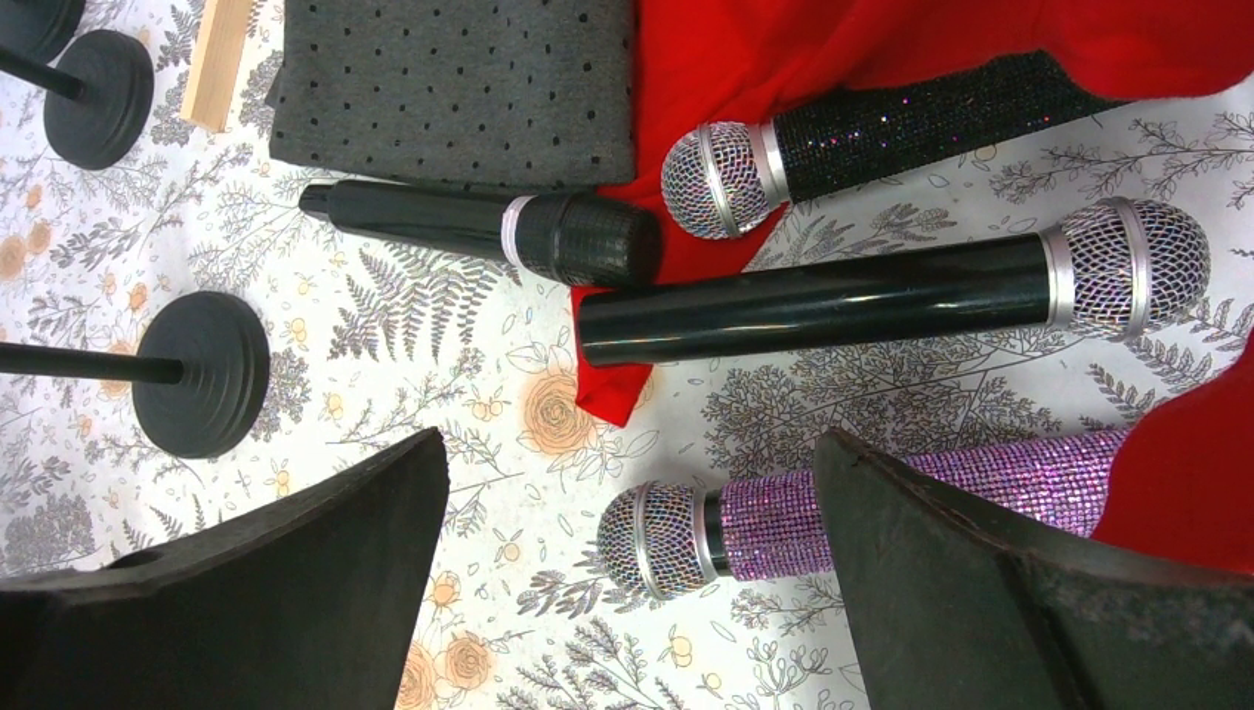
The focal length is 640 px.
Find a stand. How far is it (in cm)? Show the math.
Location: (98, 85)
Edges: (72, 43), (93, 169)
Apparent size = √((93 - 72)² + (169 - 43)²) = 128 px
Real size ≈ 10.2 cm
Depth = focal length × real size / apparent size = 640 × 10.2 / 128 = 51.0 cm
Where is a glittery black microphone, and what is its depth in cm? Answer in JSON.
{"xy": [846, 141], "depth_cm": 25.3}
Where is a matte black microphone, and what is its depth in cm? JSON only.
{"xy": [581, 237], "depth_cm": 28.8}
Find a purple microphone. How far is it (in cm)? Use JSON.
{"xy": [680, 539], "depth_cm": 25.6}
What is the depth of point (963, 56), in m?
0.165
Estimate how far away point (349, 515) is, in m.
0.098
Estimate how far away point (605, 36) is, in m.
0.300
